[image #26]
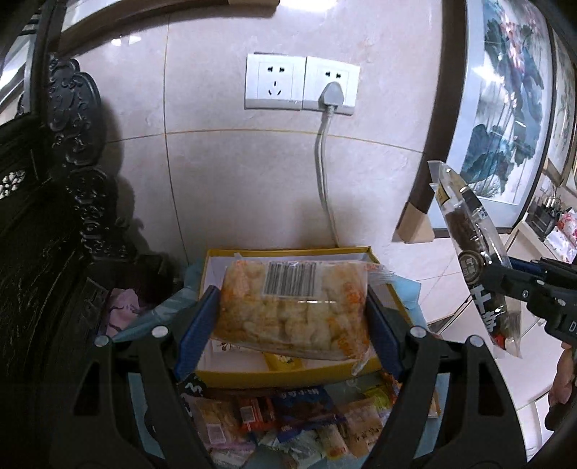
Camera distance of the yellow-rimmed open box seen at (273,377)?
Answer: I'd say 23.5 cm.
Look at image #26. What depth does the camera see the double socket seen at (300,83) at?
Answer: 27.6 cm from the camera.
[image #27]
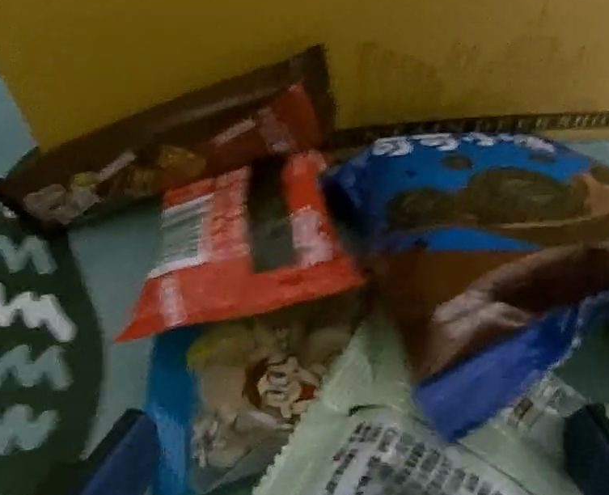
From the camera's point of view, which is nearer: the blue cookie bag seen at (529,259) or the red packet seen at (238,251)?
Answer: The blue cookie bag is nearer the lens.
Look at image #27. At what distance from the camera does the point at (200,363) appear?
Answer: It's about 12.4 cm away.
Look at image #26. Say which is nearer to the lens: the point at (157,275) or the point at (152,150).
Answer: The point at (152,150) is the nearer one.
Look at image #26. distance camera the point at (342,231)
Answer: The depth is 46.2 cm.
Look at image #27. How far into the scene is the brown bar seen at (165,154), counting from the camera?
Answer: About 15.0 cm.
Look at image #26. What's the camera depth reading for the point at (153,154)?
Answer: 30.9 cm or so.
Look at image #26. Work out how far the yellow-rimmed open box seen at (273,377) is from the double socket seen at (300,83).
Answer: About 40.6 cm apart.
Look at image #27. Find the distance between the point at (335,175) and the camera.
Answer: Roughly 14.5 cm from the viewpoint.
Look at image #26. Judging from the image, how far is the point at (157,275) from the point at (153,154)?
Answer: 21.8 cm
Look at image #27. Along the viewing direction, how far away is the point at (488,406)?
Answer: Close to 7.7 cm.
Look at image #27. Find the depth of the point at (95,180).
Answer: About 15.6 cm from the camera.
